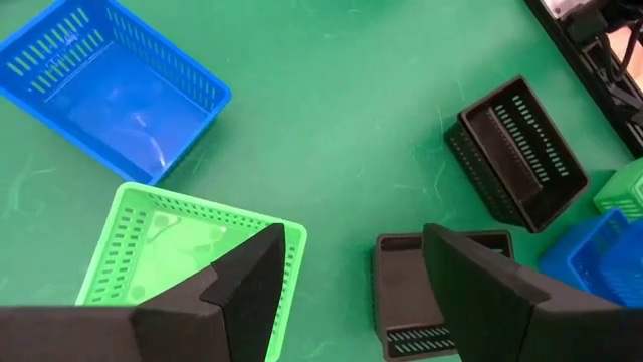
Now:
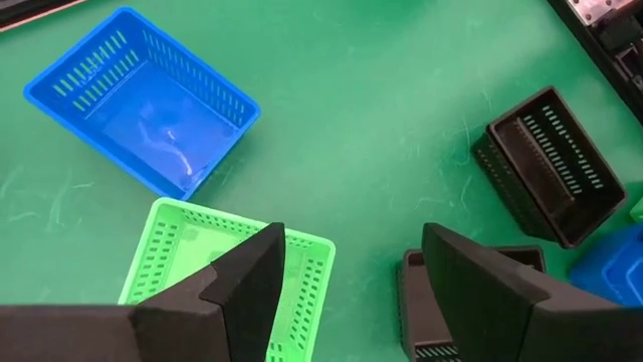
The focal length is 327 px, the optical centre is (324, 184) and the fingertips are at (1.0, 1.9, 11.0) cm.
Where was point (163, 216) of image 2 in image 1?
[129, 202]
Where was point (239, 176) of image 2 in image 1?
[211, 161]
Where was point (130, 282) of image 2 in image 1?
[94, 269]
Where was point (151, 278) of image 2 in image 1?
[118, 265]
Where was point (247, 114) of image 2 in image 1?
[218, 98]
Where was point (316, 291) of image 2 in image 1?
[288, 276]
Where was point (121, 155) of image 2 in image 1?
[84, 139]
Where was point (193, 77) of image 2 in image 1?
[162, 60]
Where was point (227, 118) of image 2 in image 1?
[198, 102]
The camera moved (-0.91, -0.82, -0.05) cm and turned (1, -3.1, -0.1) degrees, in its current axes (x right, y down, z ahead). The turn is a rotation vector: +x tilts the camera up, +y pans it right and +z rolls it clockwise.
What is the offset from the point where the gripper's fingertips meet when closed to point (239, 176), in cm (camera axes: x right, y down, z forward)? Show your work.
In image 1: (211, 161)
Lens distortion: small
With the camera's turn undone = (211, 161) rotated by (-1, 3.1, 0.1) degrees = (231, 167)
Parallax in y = 167 − 176 = -9 px, too small to triangulate
Depth by eye ≈ 33.1 cm
Right of the camera = (x − centre x) × depth / focal length = (239 − 324) × 33.1 / 327 = -8.6 cm
Down from the camera = (y − centre y) × depth / focal length = (176 − 184) × 33.1 / 327 = -0.8 cm
From the fingertips = (right, down, depth) − fingertips = (-8.6, -0.8, 33.1) − (1.0, 1.9, 11.0) = (-9.6, -2.7, 22.1) cm
If I closed now, would that point be between the fingertips? no
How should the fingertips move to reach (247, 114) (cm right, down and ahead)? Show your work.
In image 1: (218, 98)
Lens distortion: small
With the camera's turn undone = (218, 98) rotated by (-1, 3.1, 0.1) degrees = (238, 105)
Parallax in x = 238 − 247 = -9 px, too small to triangulate
Depth by eye ≈ 30.4 cm
Right of the camera = (x − centre x) × depth / focal length = (247 − 324) × 30.4 / 327 = -7.2 cm
Down from the camera = (y − centre y) × depth / focal length = (114 − 184) × 30.4 / 327 = -6.5 cm
From the fingertips = (right, down, depth) − fingertips = (-7.2, -6.5, 30.4) − (1.0, 1.9, 11.0) = (-8.2, -8.4, 19.4) cm
If I closed now, would that point be between the fingertips? no
